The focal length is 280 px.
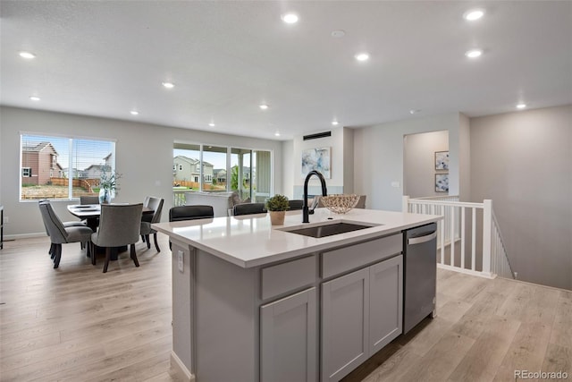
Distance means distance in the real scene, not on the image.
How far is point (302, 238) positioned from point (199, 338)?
2.56ft

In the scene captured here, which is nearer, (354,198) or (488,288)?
(354,198)

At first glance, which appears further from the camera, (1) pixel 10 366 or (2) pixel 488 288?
(2) pixel 488 288

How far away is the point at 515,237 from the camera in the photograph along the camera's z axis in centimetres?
573

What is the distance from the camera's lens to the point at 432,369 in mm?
1771

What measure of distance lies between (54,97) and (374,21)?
207 inches

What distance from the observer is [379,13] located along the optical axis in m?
2.38

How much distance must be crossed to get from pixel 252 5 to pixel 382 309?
2450 mm

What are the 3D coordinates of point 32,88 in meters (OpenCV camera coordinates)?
(-3.86, -1.57, 4.32)

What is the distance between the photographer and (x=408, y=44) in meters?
2.90

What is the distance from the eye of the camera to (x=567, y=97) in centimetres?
468

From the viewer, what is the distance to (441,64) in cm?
342

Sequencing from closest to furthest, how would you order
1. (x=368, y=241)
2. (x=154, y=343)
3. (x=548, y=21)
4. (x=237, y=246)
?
(x=237, y=246), (x=368, y=241), (x=154, y=343), (x=548, y=21)

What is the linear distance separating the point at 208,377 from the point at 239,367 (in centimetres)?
33

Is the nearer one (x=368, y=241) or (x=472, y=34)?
(x=368, y=241)

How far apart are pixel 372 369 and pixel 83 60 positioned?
4212 millimetres

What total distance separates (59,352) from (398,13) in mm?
3642

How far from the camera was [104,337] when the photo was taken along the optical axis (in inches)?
84.3

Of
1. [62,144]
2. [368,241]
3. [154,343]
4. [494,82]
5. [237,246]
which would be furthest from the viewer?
[62,144]

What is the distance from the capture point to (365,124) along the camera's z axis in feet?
23.4

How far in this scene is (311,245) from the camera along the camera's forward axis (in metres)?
1.33

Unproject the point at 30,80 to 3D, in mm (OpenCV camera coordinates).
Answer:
(-3613, -1557, 4008)

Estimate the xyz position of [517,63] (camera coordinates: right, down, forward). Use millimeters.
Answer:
(2761, -1517, 3383)
